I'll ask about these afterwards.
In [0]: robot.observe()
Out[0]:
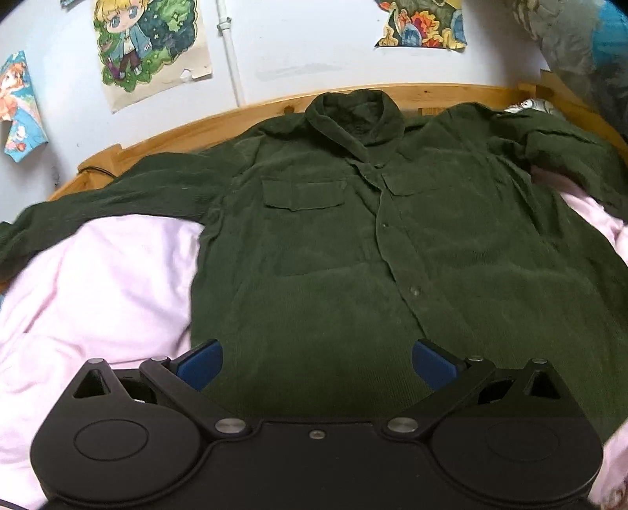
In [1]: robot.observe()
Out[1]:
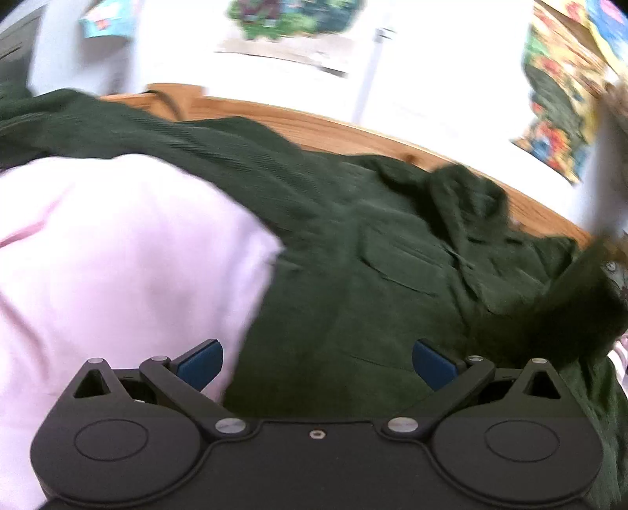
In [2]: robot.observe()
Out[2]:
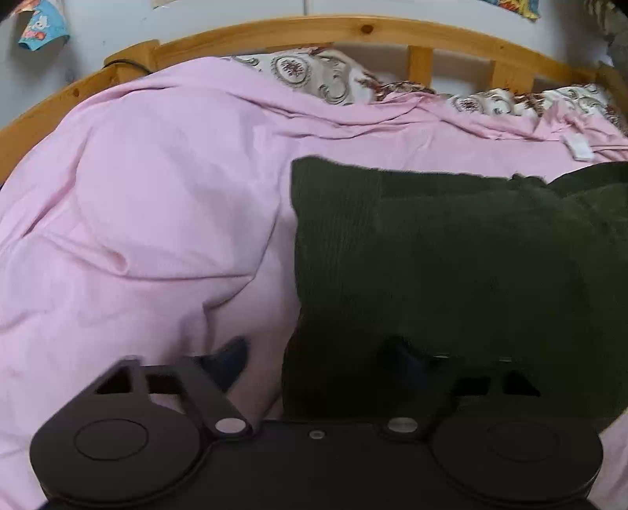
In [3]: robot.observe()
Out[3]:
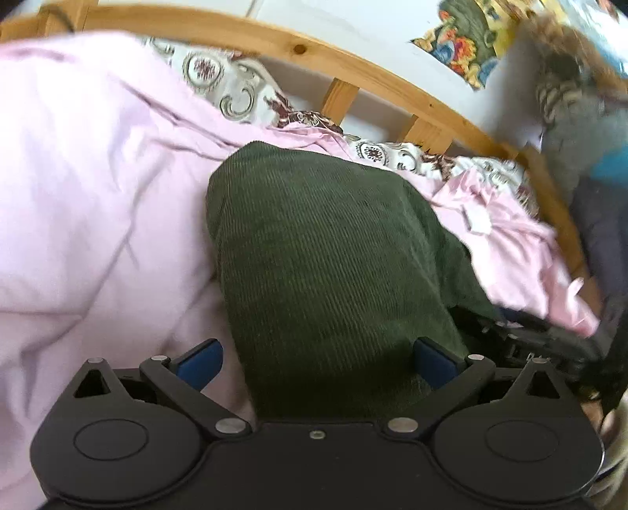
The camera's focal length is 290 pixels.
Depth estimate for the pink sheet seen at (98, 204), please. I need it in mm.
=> Approx. 163 millimetres.
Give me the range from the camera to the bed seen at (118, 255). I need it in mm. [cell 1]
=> Approx. 160 millimetres.
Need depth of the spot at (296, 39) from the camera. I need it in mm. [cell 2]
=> Approx. 388 millimetres.
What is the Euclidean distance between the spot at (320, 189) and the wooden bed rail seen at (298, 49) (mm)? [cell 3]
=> Approx. 368 millimetres.
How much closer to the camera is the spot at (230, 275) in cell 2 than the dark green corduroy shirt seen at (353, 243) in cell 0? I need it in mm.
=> 197 millimetres.
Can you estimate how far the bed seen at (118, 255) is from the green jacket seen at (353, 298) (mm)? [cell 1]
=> Approx. 226 millimetres.
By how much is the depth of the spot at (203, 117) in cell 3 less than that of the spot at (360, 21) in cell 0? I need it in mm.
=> 166 millimetres.
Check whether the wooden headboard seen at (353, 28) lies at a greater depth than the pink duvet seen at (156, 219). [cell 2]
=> Yes.
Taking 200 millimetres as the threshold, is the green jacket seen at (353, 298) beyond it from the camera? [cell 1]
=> Yes.
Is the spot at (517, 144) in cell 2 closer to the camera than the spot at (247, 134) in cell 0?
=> Yes.
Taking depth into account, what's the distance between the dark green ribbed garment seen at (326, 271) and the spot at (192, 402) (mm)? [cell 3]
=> Approx. 94 millimetres.
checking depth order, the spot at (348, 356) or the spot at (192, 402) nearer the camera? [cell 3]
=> The spot at (192, 402).
